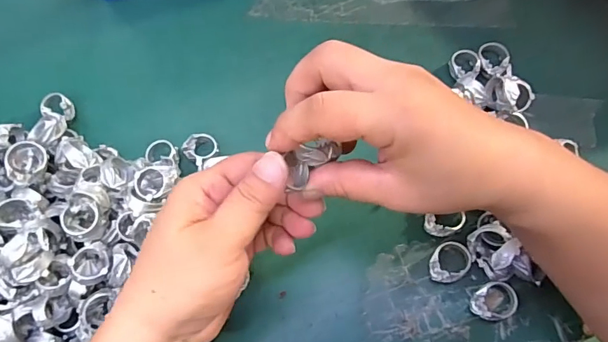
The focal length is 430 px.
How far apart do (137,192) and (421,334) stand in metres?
0.22

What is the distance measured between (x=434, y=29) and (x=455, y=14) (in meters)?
0.03

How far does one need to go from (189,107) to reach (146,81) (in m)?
0.05

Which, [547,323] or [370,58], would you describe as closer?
[370,58]

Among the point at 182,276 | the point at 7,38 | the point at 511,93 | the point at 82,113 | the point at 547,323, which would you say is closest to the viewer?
the point at 182,276

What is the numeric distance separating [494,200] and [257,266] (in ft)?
0.57

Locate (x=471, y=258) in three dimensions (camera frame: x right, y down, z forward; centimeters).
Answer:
(11.7, 6.1, 30.1)

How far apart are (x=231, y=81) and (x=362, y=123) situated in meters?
0.21

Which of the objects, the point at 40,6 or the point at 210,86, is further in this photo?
the point at 40,6

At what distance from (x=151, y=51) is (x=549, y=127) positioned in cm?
34.5

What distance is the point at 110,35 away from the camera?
0.40 m

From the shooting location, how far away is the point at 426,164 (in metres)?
0.20

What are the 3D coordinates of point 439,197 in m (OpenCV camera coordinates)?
(0.065, 0.013, 0.208)

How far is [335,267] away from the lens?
1.029ft

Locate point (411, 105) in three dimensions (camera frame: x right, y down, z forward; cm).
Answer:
(4.6, -2.8, 18.6)

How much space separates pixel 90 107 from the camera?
370 millimetres

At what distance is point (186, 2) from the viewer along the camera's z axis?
40.8 cm

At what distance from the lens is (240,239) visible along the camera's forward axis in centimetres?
20.5

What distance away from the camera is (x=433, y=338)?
0.29 metres

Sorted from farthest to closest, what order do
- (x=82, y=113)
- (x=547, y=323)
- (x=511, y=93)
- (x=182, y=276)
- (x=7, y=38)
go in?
(x=7, y=38), (x=82, y=113), (x=511, y=93), (x=547, y=323), (x=182, y=276)

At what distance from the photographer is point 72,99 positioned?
37.1 cm

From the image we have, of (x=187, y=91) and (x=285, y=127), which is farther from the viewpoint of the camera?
(x=187, y=91)

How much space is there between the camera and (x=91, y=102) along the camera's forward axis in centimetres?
37.2
